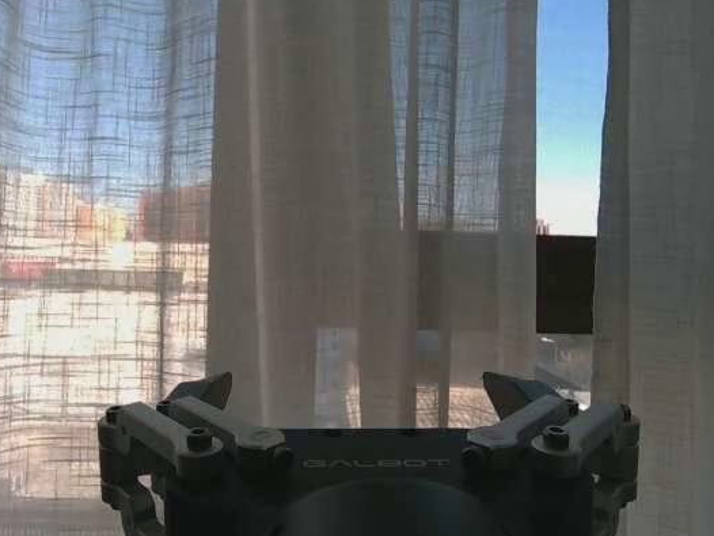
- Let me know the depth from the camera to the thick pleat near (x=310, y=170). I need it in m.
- approx. 3.73 m
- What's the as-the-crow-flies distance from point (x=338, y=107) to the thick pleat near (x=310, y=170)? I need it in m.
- approx. 0.48 m
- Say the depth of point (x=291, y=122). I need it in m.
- approx. 3.70 m
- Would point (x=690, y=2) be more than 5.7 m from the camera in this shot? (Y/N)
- N
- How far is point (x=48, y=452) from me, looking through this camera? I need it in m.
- approx. 3.59 m
